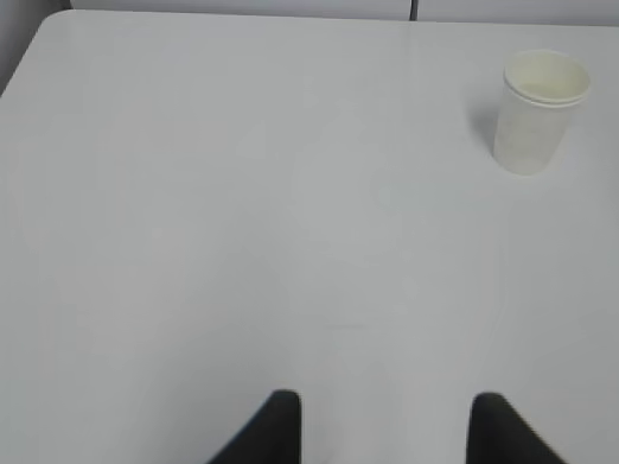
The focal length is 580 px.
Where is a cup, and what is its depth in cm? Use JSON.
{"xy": [547, 83], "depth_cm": 50.9}
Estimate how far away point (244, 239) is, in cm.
45.3
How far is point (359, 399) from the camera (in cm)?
37.4
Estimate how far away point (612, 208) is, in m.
0.499
